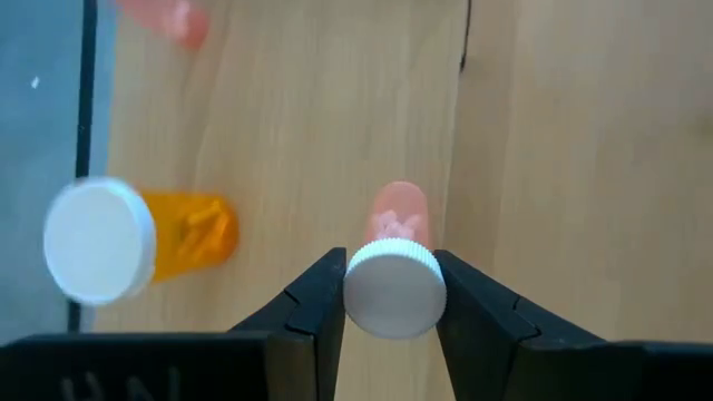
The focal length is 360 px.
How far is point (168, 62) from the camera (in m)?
0.206
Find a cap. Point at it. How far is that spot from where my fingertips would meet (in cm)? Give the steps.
Where the fingertips would meet: pixel (393, 267), depth ≈ 11.0 cm
Cap: pixel (100, 230), depth ≈ 13.5 cm
Forward = object depth − fingertip depth = 13.5 − 11.0 = 2.5 cm
Right of the fingertips ≈ -10.8 cm
Down from the fingertips ≈ -0.9 cm
Total distance = √(forward² + right² + down²) = √(2.5² + (-10.8)² + (-0.9)²) = 11.1 cm
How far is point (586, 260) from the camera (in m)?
0.285
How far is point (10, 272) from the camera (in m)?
1.359
